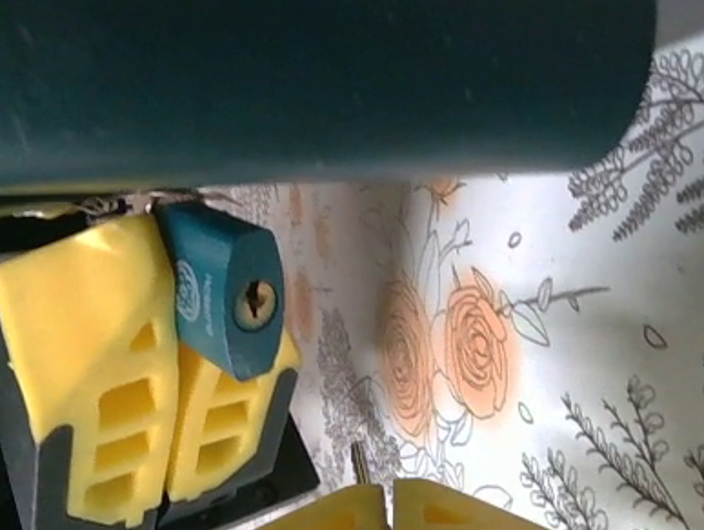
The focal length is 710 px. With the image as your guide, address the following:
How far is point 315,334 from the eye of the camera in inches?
10.43

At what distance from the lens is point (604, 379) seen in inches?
3.97

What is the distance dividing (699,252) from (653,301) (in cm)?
1.0

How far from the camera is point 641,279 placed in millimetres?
91

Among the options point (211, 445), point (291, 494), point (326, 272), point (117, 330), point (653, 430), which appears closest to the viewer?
point (653, 430)

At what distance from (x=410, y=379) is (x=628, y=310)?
0.086 metres

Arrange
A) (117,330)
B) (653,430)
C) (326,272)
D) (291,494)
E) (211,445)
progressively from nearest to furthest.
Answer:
(653,430) → (117,330) → (211,445) → (291,494) → (326,272)

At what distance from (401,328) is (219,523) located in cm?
6.4

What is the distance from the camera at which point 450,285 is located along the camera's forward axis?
0.149 m

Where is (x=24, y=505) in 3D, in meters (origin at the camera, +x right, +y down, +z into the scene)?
(-0.060, 0.044, 0.133)

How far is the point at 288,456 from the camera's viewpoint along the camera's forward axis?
0.188 metres

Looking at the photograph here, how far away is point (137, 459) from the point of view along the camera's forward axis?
0.449 feet

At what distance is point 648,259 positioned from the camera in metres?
0.090

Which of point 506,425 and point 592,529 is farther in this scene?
point 506,425

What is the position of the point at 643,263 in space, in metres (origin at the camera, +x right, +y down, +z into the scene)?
(0.038, 0.000, 0.091)

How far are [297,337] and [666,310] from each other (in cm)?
22.0

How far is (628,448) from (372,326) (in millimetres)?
108

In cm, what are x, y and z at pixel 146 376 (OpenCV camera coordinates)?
(-3.6, 1.9, 12.6)

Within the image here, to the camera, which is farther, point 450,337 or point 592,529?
point 450,337

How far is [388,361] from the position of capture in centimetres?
19.0

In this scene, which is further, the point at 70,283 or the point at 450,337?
the point at 450,337

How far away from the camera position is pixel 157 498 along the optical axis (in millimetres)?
147
